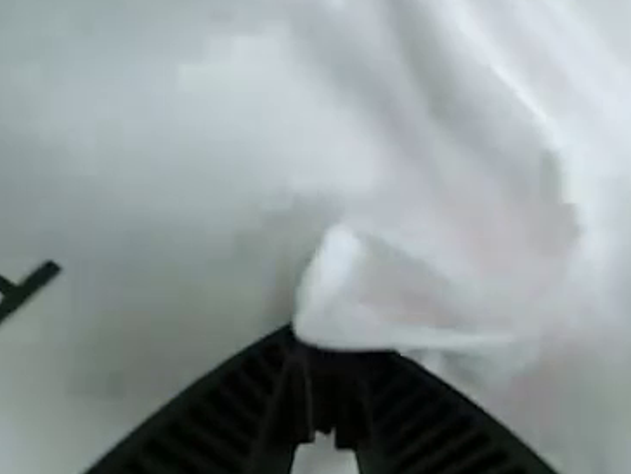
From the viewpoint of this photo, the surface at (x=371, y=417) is 106 millimetres away.
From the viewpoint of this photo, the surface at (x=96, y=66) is 130 millimetres away.
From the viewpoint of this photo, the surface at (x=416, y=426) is 103 millimetres away.
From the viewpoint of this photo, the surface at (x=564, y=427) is 149 millimetres away.
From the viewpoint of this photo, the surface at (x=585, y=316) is 141 millimetres away.
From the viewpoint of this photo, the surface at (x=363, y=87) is 127 millimetres away.
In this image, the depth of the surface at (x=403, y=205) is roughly 135 millimetres.
